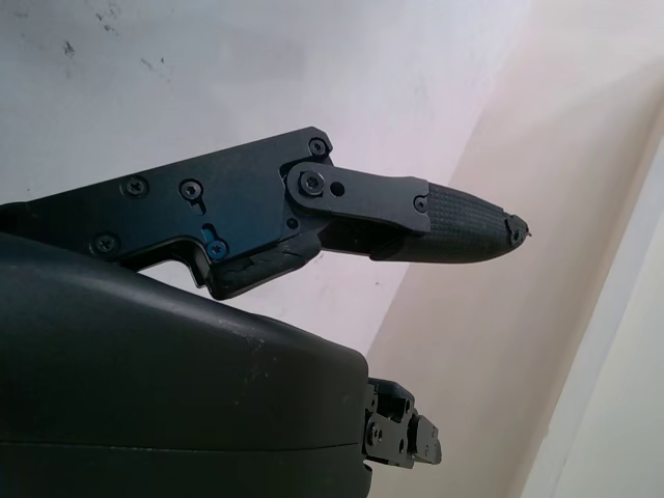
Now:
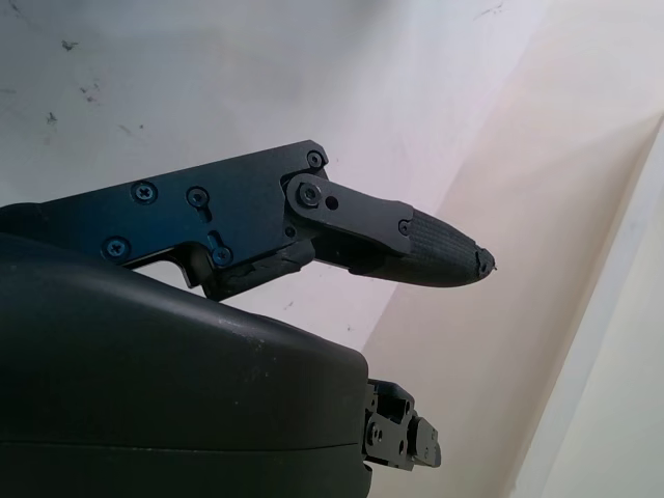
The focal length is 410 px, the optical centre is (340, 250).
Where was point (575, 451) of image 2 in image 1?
[604, 399]
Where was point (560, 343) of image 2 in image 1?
[588, 293]
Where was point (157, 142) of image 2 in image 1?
[179, 79]
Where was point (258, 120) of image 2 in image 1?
[281, 58]
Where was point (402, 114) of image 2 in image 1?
[422, 56]
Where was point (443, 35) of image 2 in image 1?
out of view
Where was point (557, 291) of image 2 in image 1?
[583, 240]
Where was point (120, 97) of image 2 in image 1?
[139, 26]
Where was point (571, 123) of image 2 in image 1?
[595, 63]
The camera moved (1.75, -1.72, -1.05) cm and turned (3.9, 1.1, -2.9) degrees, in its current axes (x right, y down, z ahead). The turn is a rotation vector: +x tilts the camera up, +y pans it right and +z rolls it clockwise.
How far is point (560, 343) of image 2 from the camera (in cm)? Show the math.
In image 1: (588, 293)
Lens distortion: small
With the camera's turn undone = (588, 293) rotated by (-3.9, -1.1, 2.9) degrees = (577, 333)
Parallax in x = 577 - 560 = 17 px
Pixels from centre = 577 - 340 = 237 px
Depth = (focal length * move right - pixels from centre * move ahead) / parallax = (410 * 1.75 - 237 * (-1.05)) / 17 = (717.5 - (-248.85)) / 17 = 966.35 / 17 = 56.8 cm
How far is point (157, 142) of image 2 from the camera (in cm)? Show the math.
In image 1: (179, 79)
Lens distortion: small
With the camera's turn undone = (179, 79) rotated by (-3.9, -1.1, 2.9) degrees = (182, 102)
Parallax in y = 102 - 142 = -40 px
Pixels from centre = 102 - 250 = -148 px
Depth = (focal length * move down - pixels from centre * move ahead) / parallax = (410 * (-1.72) - (-148) * (-1.05)) / (-40) = (-705.2 - 155.4) / (-40) = -860.6 / (-40) = 21.5 cm
